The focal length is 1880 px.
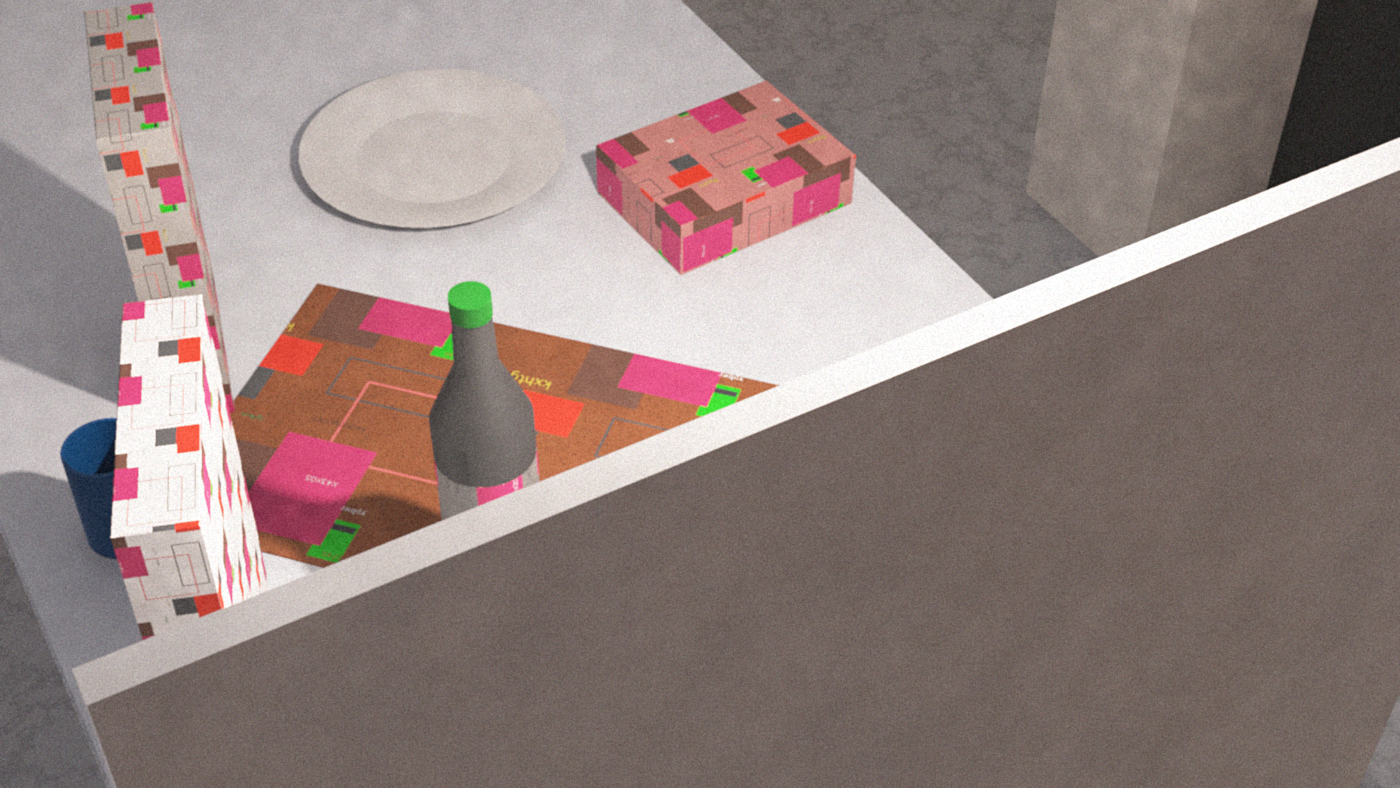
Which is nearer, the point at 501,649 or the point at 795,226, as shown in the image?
the point at 501,649

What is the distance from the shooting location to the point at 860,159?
126.79 inches

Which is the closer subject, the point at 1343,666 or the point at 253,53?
the point at 1343,666

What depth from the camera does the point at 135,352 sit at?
1247 mm

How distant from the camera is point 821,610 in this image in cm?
94.4

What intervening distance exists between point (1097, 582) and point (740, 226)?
2.519ft

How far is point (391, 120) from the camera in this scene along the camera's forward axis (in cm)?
193.4

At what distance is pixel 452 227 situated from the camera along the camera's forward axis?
1816mm

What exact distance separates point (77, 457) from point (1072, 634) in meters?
0.813

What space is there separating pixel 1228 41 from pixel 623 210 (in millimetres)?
1264

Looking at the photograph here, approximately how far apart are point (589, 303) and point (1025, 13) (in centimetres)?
205.6

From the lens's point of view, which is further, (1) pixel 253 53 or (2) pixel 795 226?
(1) pixel 253 53

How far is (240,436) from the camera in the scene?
1.606m

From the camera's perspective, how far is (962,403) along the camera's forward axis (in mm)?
894

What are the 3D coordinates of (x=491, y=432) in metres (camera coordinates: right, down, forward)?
(-0.148, 0.027, 1.331)

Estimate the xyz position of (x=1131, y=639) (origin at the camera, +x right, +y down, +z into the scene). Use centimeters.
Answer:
(26.3, 15.0, 114.6)

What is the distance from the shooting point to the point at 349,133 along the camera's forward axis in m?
1.909
